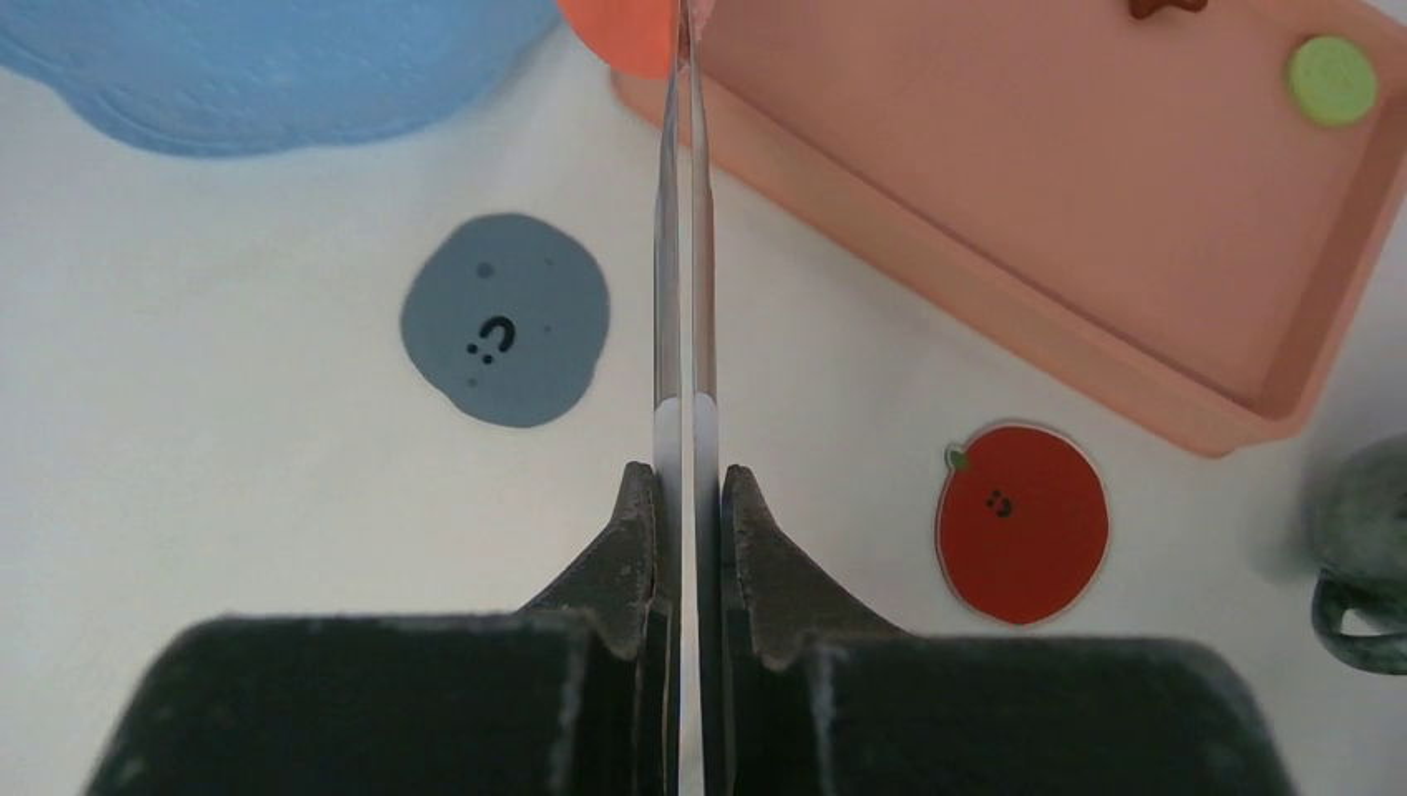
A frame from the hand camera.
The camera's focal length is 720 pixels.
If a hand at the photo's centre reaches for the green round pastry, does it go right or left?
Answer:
Right
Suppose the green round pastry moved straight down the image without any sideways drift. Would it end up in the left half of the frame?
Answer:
No
